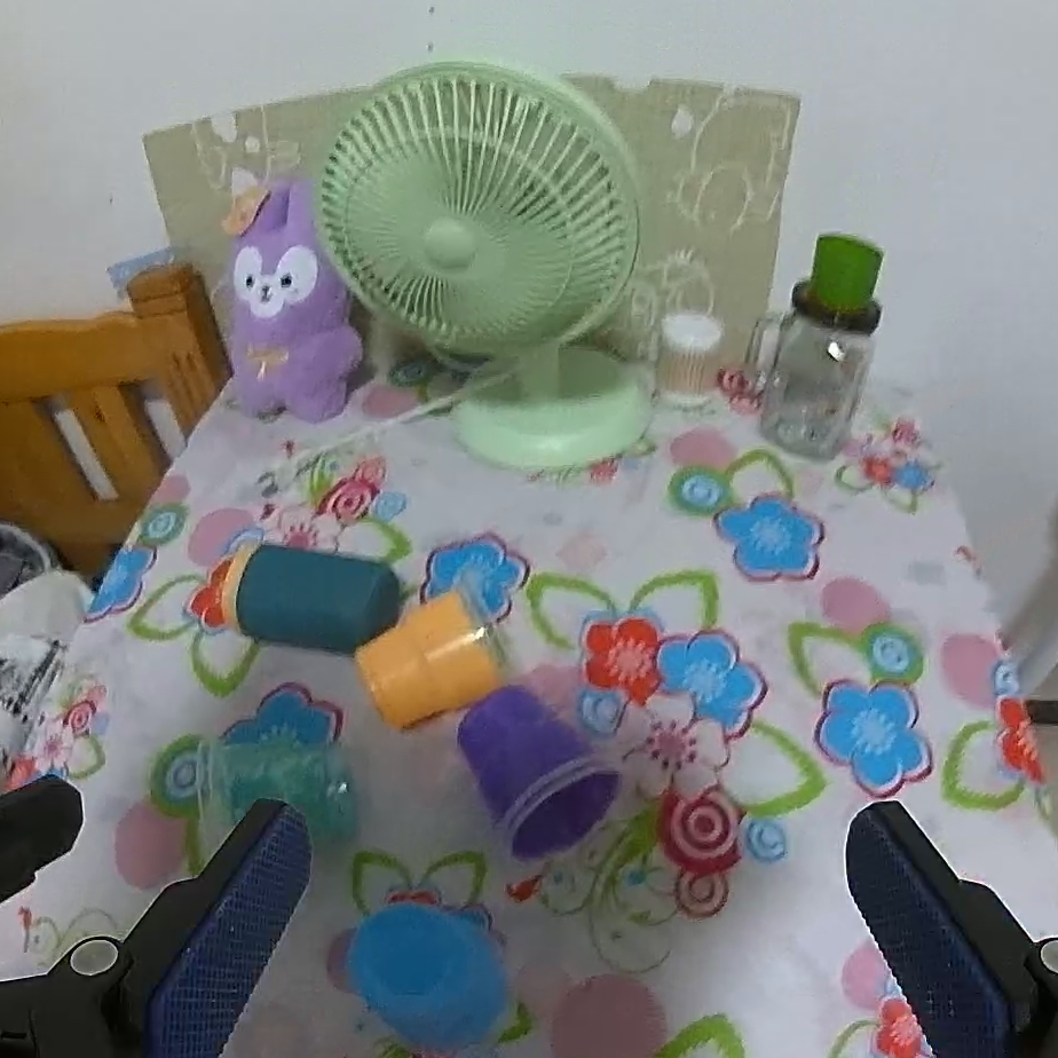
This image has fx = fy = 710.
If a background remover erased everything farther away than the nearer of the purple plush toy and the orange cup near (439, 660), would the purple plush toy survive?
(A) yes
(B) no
(B) no
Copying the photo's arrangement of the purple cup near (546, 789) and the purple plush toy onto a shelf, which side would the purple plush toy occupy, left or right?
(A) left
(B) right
(A) left
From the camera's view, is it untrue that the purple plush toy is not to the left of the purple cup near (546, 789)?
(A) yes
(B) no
(A) yes
